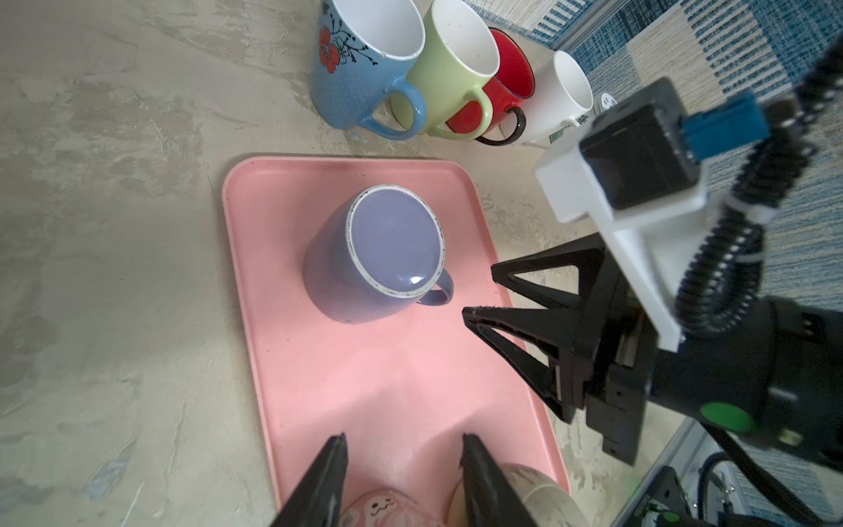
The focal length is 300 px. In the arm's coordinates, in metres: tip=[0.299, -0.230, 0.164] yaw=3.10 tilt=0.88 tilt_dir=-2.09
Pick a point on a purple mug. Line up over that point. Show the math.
Purple mug: at (376, 251)
Spot straight below the gripper: (301, 383)
Gap right in the picture ≈ 0.019 m
Gap up in the picture ≈ 0.076 m
Picture right, in the arm's axes = (cos(yaw), sin(yaw)) = (cos(3.10), sin(3.10)) = (-0.999, 0.042)
Picture up, in the arm's axes = (-sin(yaw), cos(yaw)) = (-0.042, -0.999)
Move = gap right × picture right + gap up × picture up = 0.019 × (-0.999, 0.042) + 0.076 × (-0.042, -0.999) = (-0.022, -0.075) m
Goal = tip + move = (0.299, -0.230) + (-0.022, -0.075) = (0.277, -0.305) m
Length of the move = √((-0.022)² + (-0.075)²) = 0.078 m
Already lined up (within 0.02 m)? 0.078 ≥ 0.02, so no
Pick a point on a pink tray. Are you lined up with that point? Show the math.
Pink tray: at (399, 381)
Spot straight below the gripper: (301, 383)
Gap right in the picture ≈ 0.083 m
Gap up in the picture ≈ -0.003 m
Picture right, in the arm's axes = (cos(yaw), sin(yaw)) = (cos(3.10), sin(3.10)) = (-0.999, 0.042)
Picture up, in the arm's axes = (-sin(yaw), cos(yaw)) = (-0.042, -0.999)
Move = gap right × picture right + gap up × picture up = 0.083 × (-0.999, 0.042) + (-0.003) × (-0.042, -0.999) = (-0.083, 0.006) m
Goal = tip + move = (0.299, -0.230) + (-0.083, 0.006) = (0.216, -0.224) m
Length of the move = √((-0.083)² + 0.006²) = 0.083 m
Lined up (within 0.02 m)? 0.083 ≥ 0.02, so no
